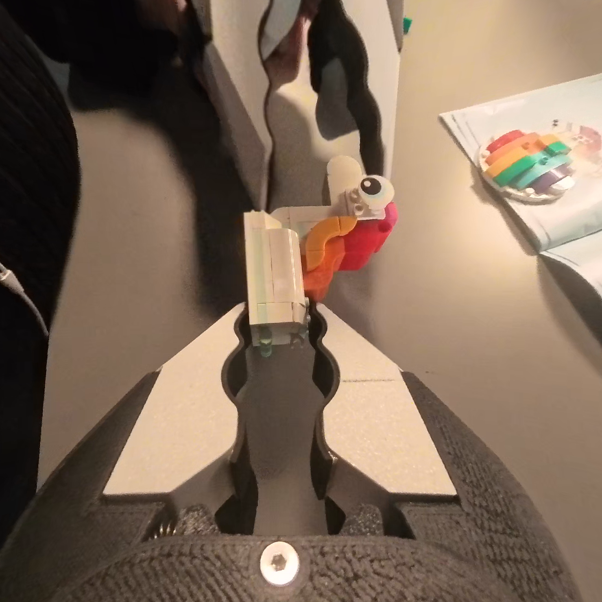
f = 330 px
The range offset of the open instruction booklet @ (585,207) beyond the tabletop @ (441,326) is 40 mm.
Measured from the camera, point (107,578) is 42 mm away.
The depth at point (420,212) is 227 mm.
In camera coordinates, point (526,396) has a depth of 180 mm.
The segment joining point (526,396) and the half-built toy animal @ (274,279) has a length of 155 mm.
Seen from the camera, point (28,482) lies at a depth of 153 mm.
